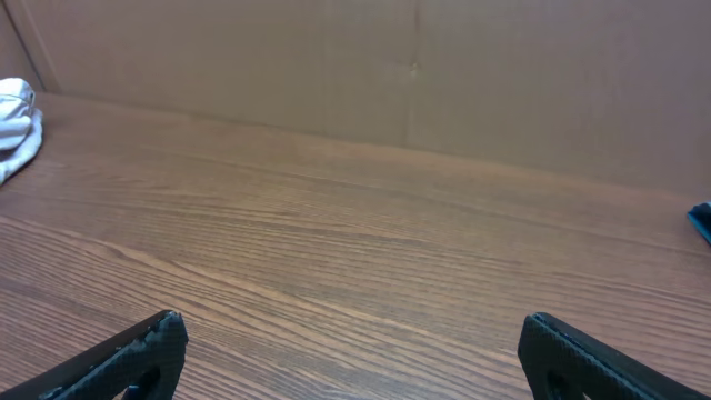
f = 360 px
The range offset of the white garment at (17, 128) beyond the surface at (388, 270) is 18.2 centimetres.
The distance from the jeans at (702, 220) to the white garment at (17, 128) is 97.2 centimetres.
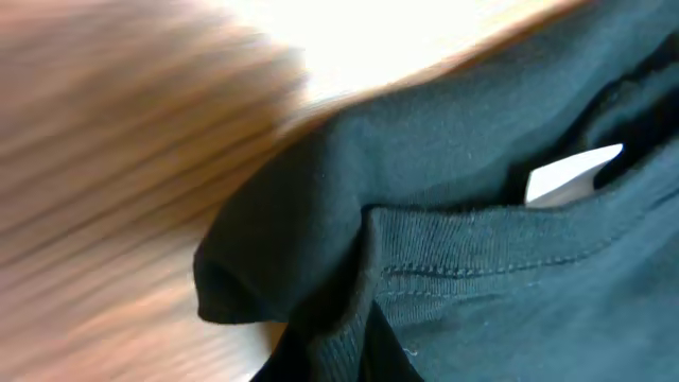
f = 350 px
The range offset of the white label at (573, 174) beyond the surface at (340, 118) is 3.1 centimetres.
The distance from the white label at (573, 174) to the surface at (396, 237) is 7.8 centimetres.
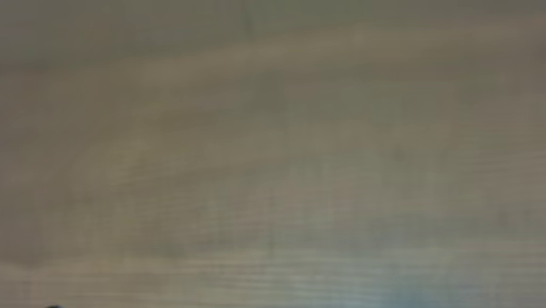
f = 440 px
The range offset of the surface at (56, 78) beyond the surface at (440, 131) is 22.4 centimetres.
The distance from the surface at (121, 91) to the surface at (273, 271) is 37.0 centimetres.
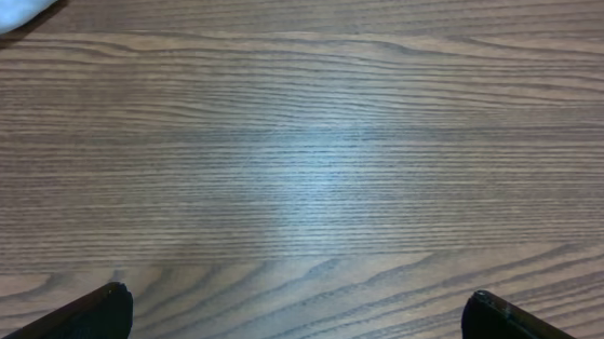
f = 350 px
The range offset of the surface at (326, 32) beyond the surface at (96, 278) is 4.4 centimetres.
The distance from the surface at (326, 32) to the surface at (265, 224) is 14.7 centimetres.
